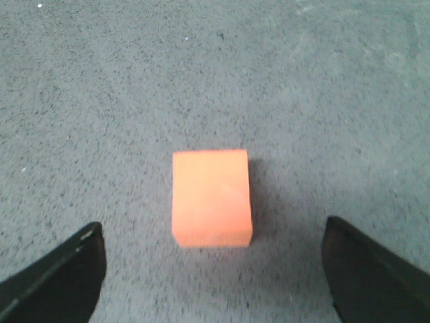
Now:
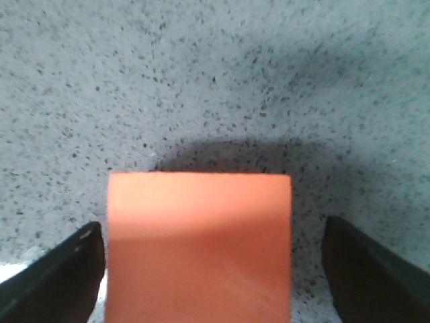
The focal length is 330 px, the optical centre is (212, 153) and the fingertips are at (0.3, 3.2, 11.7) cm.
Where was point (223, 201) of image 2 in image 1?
[219, 162]
